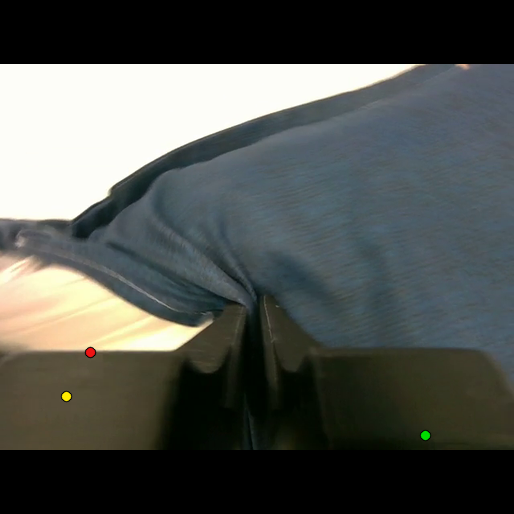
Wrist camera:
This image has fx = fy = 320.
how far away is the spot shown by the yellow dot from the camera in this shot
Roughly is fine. 31 mm
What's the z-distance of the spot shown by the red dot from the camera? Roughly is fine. 35 mm
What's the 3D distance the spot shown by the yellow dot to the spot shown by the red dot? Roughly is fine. 5 mm
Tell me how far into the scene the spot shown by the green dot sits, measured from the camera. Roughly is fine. 28 mm
